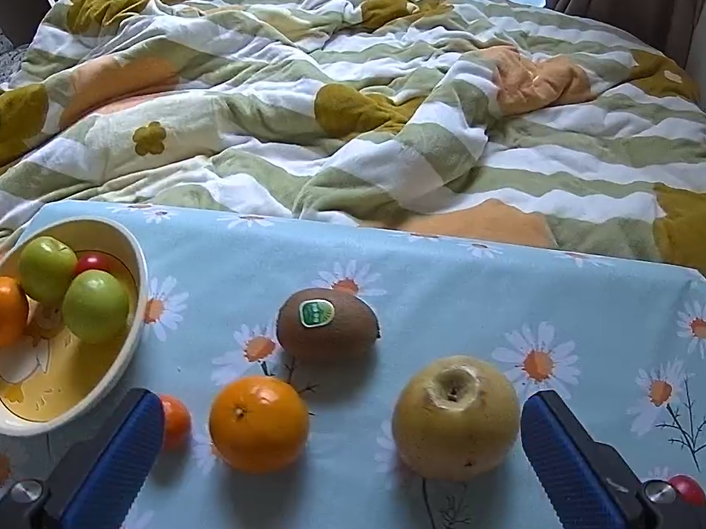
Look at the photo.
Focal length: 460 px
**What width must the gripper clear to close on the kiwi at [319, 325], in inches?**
Roughly 1.8 in.

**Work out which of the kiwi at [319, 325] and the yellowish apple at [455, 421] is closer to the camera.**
The yellowish apple.

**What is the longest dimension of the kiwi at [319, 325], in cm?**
Roughly 6.5 cm.

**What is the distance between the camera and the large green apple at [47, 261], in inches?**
Roughly 12.4 in.

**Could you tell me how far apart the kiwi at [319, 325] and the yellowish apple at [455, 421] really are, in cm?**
Roughly 10.5 cm.

